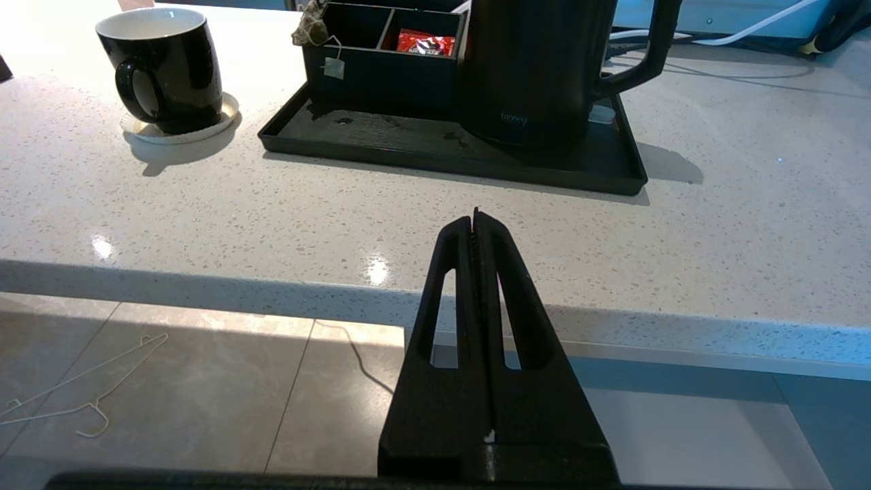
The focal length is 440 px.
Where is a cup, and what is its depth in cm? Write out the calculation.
Pixel: (155, 39)
Edges: (116, 84), (215, 55)
Size in pixels = √((215 - 116)² + (84 - 55)²) = 103 px
Actual size ≈ 8.4 cm
Depth = focal length × actual size / size in pixels = 440 × 8.4 / 103 = 35.9 cm
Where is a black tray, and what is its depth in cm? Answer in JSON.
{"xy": [318, 128], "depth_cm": 41.2}
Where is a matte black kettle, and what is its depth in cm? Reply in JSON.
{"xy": [533, 84], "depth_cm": 38.0}
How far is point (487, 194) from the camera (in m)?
0.349
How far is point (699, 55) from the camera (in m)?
0.611
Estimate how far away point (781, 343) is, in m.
0.286
